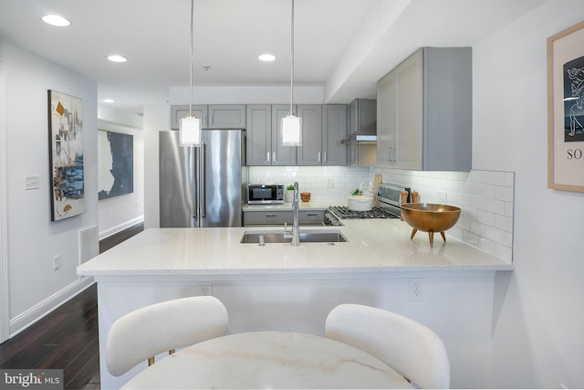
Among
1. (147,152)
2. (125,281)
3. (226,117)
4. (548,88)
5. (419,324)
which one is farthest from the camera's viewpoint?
(147,152)

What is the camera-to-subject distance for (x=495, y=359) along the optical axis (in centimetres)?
199

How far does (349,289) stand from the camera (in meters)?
2.01

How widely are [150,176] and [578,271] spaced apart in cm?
548

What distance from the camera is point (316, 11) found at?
241cm

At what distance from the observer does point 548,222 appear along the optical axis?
5.39 feet

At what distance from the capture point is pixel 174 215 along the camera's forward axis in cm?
417

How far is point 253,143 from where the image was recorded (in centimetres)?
459

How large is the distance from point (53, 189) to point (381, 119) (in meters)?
3.13

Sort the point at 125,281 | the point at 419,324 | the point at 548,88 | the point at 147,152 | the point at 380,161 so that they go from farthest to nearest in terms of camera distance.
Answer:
the point at 147,152, the point at 380,161, the point at 125,281, the point at 548,88, the point at 419,324

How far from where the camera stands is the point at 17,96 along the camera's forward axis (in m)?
3.08

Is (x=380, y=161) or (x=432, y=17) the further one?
(x=380, y=161)

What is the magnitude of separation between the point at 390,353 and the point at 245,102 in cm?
381

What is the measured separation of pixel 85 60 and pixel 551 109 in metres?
3.72

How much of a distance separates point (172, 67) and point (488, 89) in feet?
9.50

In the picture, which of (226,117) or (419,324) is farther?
(226,117)

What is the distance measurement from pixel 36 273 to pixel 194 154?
187 cm

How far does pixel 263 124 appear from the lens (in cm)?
459

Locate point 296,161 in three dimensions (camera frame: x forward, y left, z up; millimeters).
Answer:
(4625, -51, 422)

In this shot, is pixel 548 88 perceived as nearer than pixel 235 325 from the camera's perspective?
Yes

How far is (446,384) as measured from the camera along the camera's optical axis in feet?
3.84

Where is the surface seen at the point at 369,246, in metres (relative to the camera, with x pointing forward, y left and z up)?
(2.30, -0.48, -0.32)

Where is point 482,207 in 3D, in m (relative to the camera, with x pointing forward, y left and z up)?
(2.19, -1.13, -0.08)
